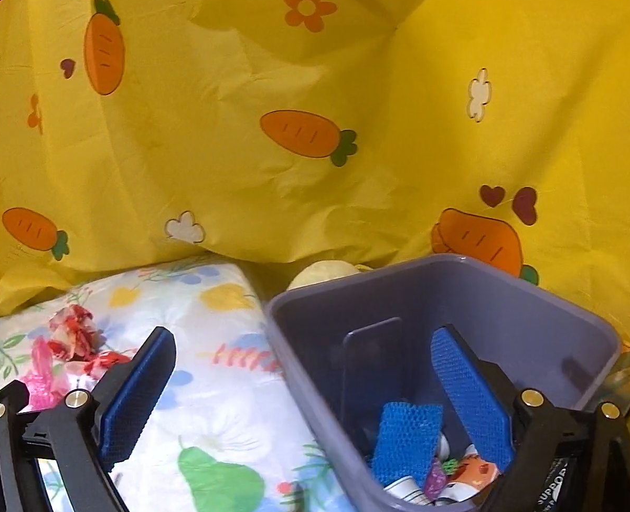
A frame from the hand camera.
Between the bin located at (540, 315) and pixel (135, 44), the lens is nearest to the bin located at (540, 315).
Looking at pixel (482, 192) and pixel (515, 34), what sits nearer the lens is pixel (515, 34).
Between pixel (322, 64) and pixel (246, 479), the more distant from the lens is pixel (322, 64).
